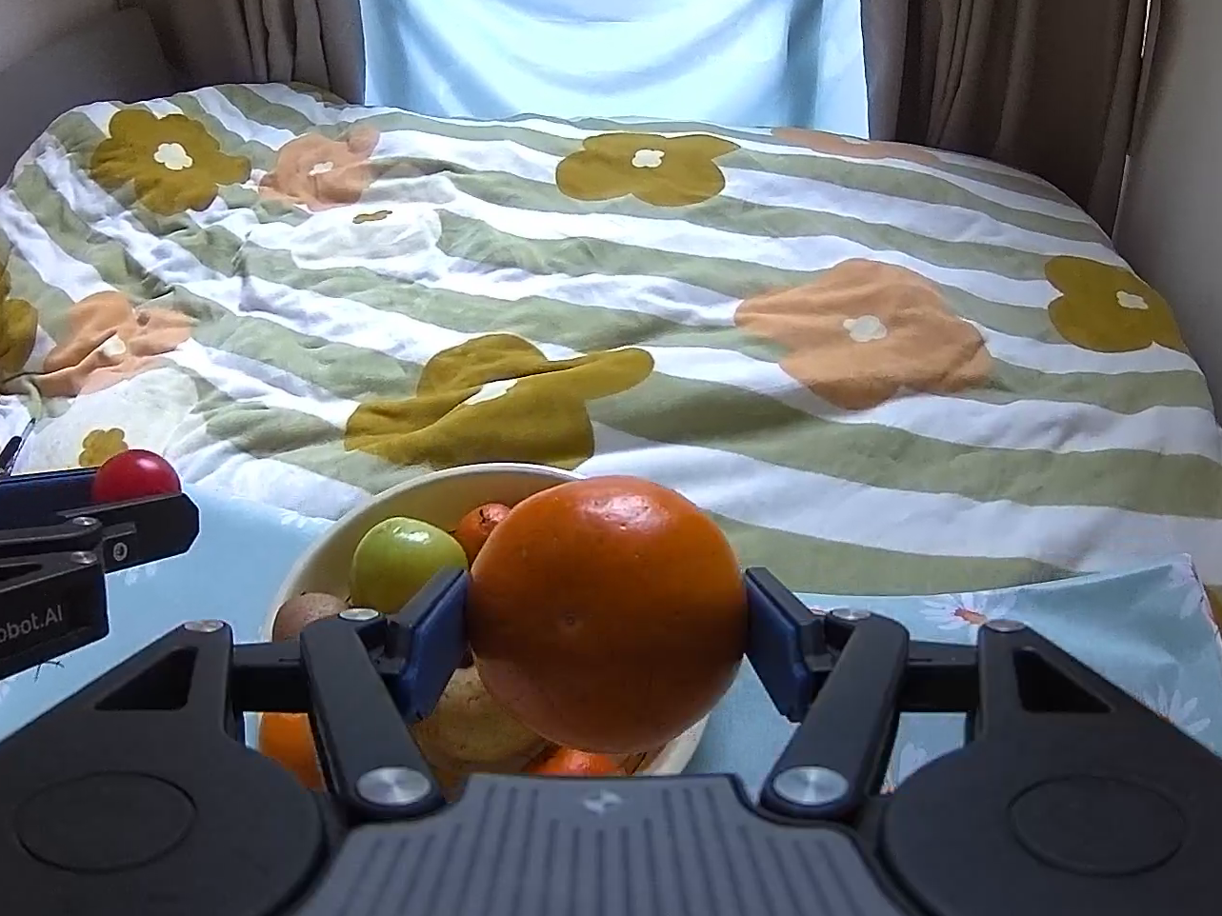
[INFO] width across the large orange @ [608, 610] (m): 0.05
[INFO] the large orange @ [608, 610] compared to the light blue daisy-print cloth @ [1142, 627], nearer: large orange
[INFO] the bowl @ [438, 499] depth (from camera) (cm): 34
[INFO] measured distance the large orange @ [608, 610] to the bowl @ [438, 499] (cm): 24
